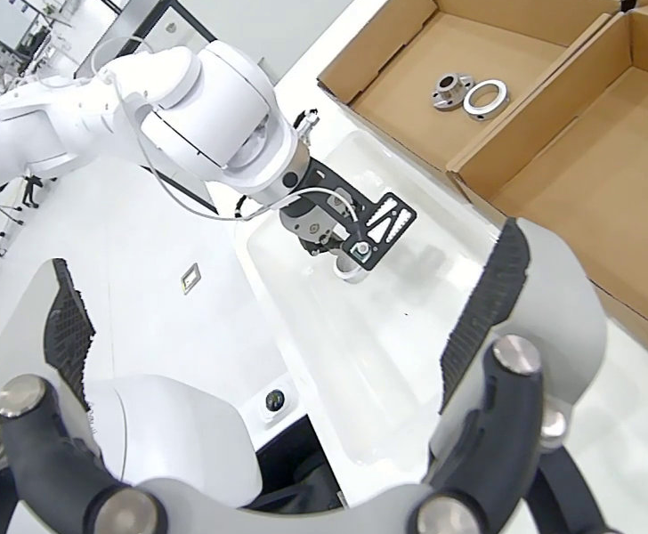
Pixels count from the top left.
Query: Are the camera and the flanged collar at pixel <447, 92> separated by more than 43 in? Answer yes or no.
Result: no
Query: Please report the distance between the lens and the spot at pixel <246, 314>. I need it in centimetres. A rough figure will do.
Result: Its depth is about 172 cm.
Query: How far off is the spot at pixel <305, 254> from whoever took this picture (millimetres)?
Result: That's 591 mm.
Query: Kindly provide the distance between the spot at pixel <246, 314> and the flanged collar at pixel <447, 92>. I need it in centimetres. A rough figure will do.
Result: Close to 135 cm.
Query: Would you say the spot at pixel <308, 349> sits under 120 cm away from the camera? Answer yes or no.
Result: yes
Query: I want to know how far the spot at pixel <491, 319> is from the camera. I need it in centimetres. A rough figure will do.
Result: It's roughly 9 cm from the lens.
